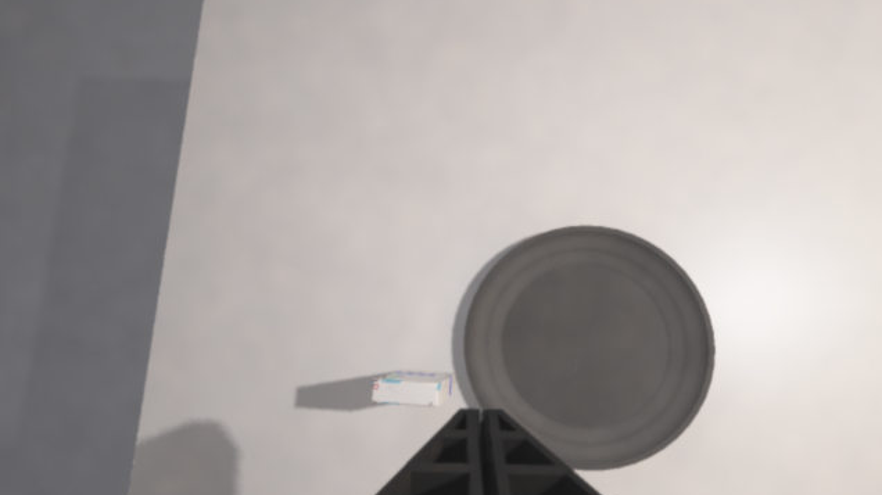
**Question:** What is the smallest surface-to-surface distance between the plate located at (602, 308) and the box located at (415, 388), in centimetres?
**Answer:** 0.8 cm.

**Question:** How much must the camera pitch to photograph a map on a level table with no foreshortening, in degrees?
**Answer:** 13°.

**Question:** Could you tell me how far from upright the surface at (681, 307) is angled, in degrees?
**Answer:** 66°.

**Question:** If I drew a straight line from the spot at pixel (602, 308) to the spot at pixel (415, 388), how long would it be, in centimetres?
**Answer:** 12.3 cm.

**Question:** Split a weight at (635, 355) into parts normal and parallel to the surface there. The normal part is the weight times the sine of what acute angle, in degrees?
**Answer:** 90°.

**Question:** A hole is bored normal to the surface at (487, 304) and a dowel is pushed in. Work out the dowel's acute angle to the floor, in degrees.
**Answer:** 64°.

